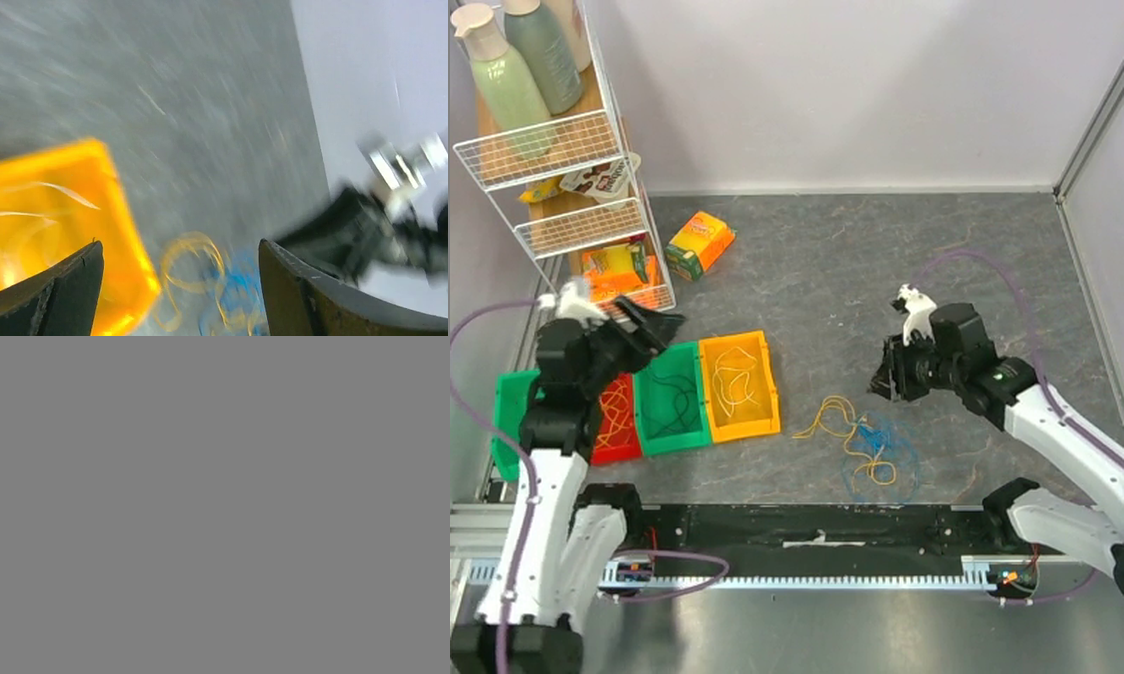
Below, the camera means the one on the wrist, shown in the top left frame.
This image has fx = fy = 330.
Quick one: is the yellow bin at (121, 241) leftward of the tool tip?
yes
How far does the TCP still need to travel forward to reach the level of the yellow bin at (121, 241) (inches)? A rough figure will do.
3 inches
